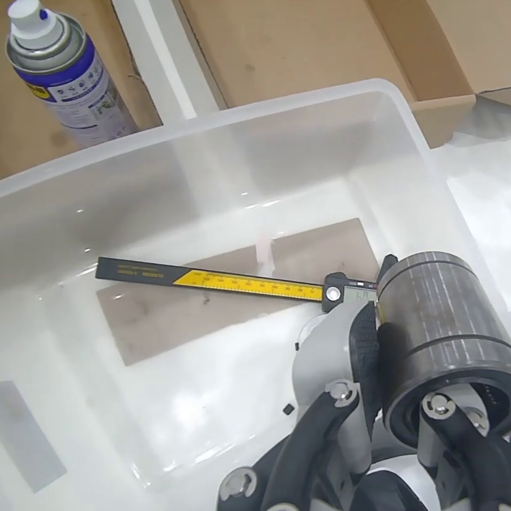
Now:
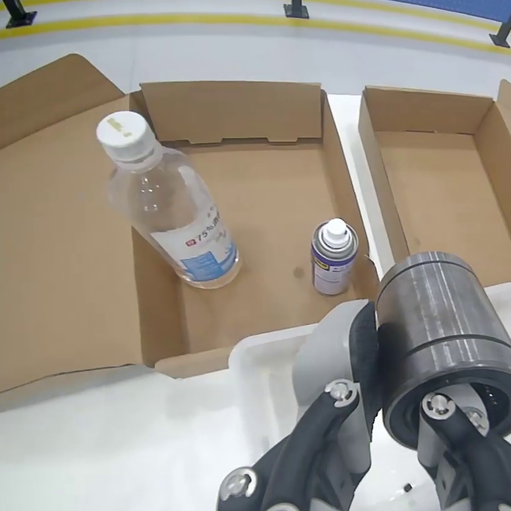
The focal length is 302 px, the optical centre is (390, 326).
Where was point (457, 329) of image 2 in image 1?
moved
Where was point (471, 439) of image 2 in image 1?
on the gripper
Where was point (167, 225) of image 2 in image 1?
out of view
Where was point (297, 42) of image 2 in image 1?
out of view
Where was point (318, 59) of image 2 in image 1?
out of view
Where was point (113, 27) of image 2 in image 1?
out of view
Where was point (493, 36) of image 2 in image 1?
out of view
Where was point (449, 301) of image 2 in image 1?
moved
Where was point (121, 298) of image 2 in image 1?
out of view
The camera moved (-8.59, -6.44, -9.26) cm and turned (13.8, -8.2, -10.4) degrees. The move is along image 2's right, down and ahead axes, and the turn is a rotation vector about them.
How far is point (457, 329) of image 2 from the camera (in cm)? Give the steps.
Match in image 1: it moved, so can't triangulate
Depth by eye ≈ 10.5 cm
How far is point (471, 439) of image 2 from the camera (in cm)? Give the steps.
Match in image 1: it moves with the camera, so can't triangulate
Depth by eye ≈ 8.2 cm
